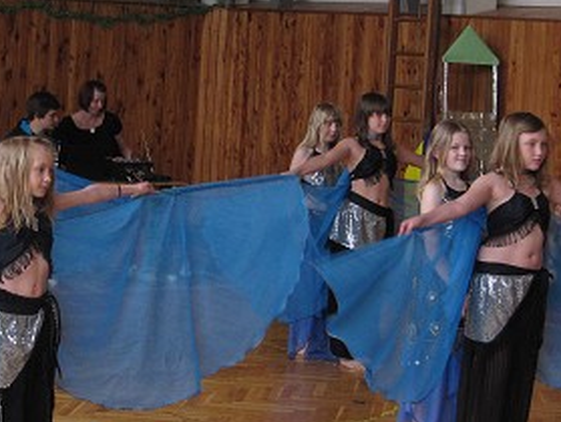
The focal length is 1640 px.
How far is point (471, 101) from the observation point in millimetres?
12181

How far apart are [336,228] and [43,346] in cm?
349

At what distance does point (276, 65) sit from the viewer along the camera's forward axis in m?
13.8

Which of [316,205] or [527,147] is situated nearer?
[527,147]

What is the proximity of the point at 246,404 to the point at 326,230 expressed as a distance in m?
1.35

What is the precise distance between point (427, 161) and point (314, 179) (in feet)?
6.04

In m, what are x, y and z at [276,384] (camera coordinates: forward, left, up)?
(8.44, 0.02, -0.89)

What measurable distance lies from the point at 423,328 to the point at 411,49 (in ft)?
19.8

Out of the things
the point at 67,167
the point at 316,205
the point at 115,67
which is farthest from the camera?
the point at 115,67

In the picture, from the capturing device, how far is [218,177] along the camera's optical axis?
46.5 ft

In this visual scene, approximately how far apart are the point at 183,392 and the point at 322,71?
24.7ft

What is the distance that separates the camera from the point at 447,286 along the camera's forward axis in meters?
6.94

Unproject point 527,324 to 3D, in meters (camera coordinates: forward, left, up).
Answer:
(6.88, -1.02, -0.47)

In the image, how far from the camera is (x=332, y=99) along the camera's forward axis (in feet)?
44.0

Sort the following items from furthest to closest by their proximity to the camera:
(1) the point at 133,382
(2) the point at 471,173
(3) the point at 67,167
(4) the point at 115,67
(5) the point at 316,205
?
(4) the point at 115,67
(3) the point at 67,167
(5) the point at 316,205
(2) the point at 471,173
(1) the point at 133,382

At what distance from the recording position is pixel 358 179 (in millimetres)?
8854

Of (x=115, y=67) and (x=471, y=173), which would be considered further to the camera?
(x=115, y=67)

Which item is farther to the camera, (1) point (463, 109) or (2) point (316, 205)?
(1) point (463, 109)

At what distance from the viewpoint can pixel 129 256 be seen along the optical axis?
610 centimetres

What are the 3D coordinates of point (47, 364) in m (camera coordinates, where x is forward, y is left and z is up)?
(5.64, 0.80, -0.53)

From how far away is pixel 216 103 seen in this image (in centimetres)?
1428

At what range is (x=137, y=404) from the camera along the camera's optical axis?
6.09 metres

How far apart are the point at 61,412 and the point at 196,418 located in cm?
61
